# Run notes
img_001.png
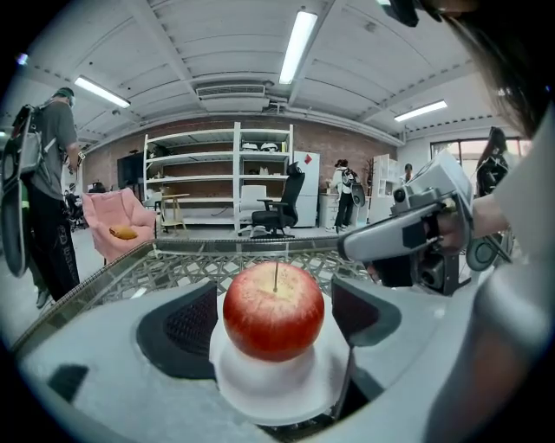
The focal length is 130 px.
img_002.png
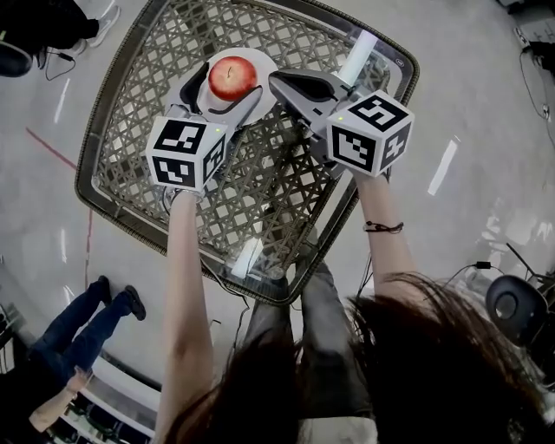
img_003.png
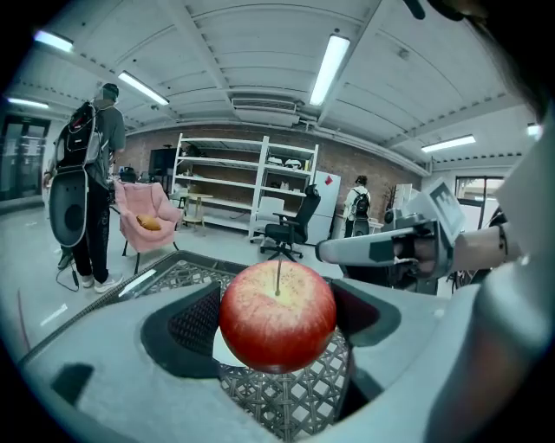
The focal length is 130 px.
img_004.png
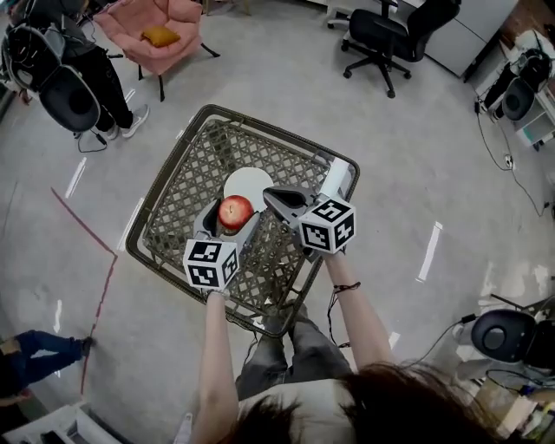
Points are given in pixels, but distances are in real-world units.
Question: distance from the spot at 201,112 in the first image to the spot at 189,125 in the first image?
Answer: 0.45 meters.

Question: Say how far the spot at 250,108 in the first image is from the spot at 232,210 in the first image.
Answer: 2.38 meters.

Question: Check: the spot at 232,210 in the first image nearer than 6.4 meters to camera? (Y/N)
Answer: Y.

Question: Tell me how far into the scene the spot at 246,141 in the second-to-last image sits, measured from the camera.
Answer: 2.36 meters.

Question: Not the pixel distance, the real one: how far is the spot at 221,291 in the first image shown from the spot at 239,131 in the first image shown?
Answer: 2.60 meters.

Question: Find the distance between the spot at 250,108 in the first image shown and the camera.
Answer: 2.36 meters.

